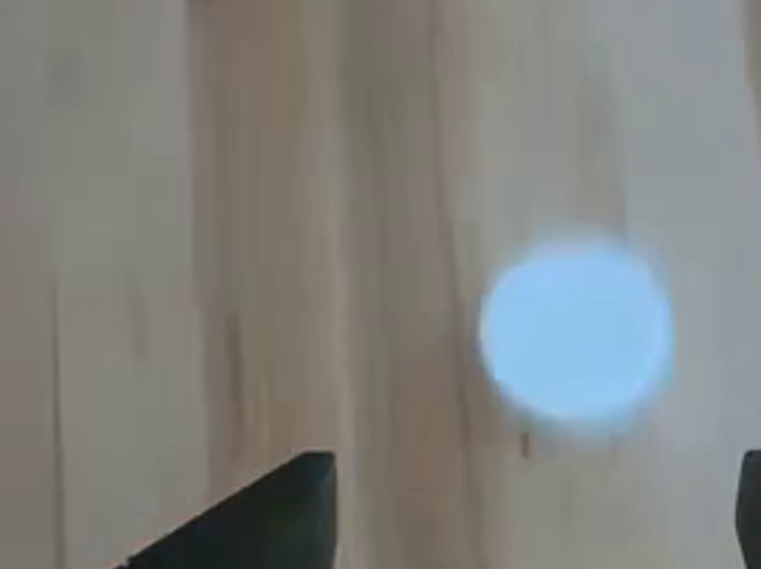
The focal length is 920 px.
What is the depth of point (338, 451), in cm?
27.2
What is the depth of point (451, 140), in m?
0.283
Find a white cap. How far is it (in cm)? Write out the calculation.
Position in the image: (575, 335)
Endpoints: (575, 236), (575, 437)
Size in pixels = 437 − 236 = 201 px
Real size ≈ 4.6 cm
Depth = focal length × real size ÷ size in pixels = 920 × 4.6 ÷ 201 = 21.1 cm
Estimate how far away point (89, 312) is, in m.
0.277
